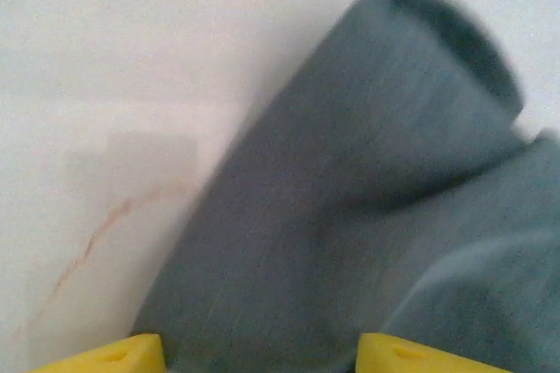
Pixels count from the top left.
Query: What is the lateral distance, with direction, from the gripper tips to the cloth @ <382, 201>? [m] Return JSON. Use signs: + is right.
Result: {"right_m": 0.031}
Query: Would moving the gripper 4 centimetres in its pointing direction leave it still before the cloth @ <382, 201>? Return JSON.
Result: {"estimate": false}
